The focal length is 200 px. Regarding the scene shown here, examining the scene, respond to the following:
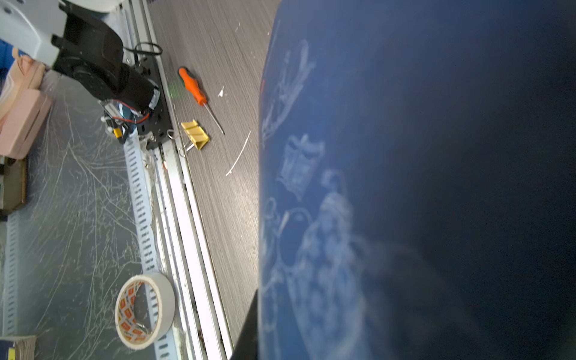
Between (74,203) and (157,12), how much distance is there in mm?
439

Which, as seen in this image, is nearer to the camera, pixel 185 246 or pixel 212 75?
pixel 185 246

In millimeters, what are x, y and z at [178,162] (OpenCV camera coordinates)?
(-181, -30, 369)

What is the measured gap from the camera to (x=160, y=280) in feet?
1.025

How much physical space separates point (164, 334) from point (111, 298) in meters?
0.133

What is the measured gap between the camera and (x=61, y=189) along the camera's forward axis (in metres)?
0.458

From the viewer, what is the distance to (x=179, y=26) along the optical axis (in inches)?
16.98

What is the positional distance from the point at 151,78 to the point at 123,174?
0.189 metres

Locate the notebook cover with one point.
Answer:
(405, 186)

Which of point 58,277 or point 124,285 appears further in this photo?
point 58,277

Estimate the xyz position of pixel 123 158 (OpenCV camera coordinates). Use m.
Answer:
(-0.314, -0.042, 0.412)

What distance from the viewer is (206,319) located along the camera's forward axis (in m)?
0.298

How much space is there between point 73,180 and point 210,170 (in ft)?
1.160

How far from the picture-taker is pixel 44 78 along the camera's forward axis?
57.6cm

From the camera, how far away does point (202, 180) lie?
1.137 ft

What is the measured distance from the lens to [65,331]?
0.376m

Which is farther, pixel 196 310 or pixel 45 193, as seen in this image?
pixel 45 193

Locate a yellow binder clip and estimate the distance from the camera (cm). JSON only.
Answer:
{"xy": [195, 134], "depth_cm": 35.2}

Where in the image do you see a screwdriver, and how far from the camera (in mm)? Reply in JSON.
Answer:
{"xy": [192, 89], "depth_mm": 362}

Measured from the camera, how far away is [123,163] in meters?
0.408
